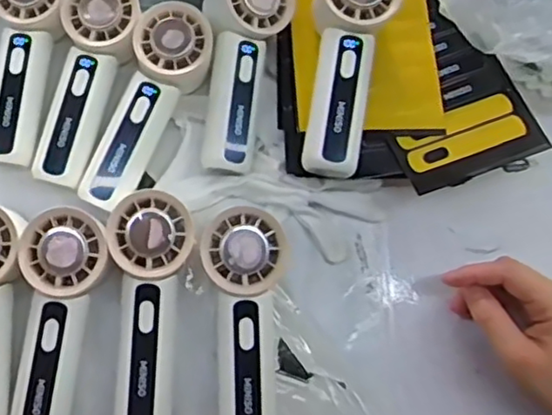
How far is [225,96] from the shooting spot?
0.466m

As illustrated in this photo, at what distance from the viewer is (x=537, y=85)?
552 millimetres

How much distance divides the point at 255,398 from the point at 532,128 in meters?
0.288

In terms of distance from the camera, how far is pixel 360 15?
45.4 cm

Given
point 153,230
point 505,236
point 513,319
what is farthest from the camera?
point 505,236

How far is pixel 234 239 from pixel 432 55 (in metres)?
0.217

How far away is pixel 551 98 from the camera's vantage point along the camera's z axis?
552 millimetres

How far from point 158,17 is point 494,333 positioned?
0.323m

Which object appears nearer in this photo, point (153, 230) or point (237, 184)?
point (153, 230)

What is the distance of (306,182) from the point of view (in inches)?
18.92

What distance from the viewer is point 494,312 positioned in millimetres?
461

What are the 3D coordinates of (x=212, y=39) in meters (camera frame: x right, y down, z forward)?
(-0.047, -0.123, 0.463)

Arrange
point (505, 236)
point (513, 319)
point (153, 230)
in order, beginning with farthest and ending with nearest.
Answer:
1. point (505, 236)
2. point (513, 319)
3. point (153, 230)

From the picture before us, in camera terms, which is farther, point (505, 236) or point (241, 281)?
point (505, 236)

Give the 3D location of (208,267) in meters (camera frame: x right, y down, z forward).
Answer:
(-0.045, 0.039, 0.429)

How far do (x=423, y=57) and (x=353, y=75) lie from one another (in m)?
0.086

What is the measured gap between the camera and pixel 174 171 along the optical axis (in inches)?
18.67

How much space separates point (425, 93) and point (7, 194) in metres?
0.325

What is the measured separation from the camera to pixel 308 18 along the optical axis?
1.606 feet

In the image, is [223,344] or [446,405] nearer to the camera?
[223,344]

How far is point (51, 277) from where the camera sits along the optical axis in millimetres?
413

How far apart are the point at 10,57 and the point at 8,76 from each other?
14 mm

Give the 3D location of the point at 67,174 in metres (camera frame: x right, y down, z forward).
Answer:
(-0.149, -0.023, 0.445)
